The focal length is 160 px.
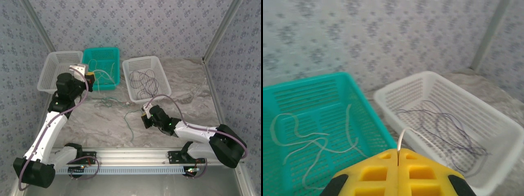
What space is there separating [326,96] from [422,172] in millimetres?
505

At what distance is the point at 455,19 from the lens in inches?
25.11

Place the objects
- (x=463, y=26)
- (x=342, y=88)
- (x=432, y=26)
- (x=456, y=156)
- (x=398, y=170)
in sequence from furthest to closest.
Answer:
(x=463, y=26) → (x=432, y=26) → (x=342, y=88) → (x=456, y=156) → (x=398, y=170)

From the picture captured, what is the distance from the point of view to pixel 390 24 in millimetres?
518

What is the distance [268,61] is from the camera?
41.5 centimetres

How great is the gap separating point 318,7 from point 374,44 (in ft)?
0.63

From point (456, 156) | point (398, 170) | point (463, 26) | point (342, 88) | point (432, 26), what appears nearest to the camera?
point (398, 170)

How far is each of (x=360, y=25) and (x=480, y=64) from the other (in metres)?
0.69

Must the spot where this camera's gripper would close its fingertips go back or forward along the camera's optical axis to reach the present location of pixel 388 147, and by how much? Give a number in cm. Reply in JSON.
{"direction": "forward", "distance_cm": 25.1}

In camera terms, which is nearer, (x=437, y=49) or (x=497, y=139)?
(x=497, y=139)

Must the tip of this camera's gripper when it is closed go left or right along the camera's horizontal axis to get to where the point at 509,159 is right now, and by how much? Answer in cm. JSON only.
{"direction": "right", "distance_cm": 23.9}

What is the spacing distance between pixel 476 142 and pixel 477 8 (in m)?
0.55

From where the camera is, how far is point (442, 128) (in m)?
0.51

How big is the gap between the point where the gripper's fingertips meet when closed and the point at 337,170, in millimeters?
348

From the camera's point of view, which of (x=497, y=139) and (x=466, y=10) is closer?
(x=497, y=139)

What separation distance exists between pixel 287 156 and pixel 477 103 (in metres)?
0.54

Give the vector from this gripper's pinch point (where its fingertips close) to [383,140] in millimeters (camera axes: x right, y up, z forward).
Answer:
(-28, -58, 265)

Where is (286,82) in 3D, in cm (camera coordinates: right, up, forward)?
(-31.2, 4.5, 45.1)

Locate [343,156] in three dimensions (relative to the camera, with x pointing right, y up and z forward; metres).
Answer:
(-0.132, -0.149, 0.408)

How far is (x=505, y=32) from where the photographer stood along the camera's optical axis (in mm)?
726

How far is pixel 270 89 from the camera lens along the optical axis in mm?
426

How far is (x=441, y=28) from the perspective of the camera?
631 mm

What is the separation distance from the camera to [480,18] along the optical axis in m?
0.70

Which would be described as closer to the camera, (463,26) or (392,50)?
(392,50)

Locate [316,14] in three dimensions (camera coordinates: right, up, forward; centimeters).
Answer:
(-20.0, 21.2, 40.4)

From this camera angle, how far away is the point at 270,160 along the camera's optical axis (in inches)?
13.28

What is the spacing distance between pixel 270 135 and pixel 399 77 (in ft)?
1.56
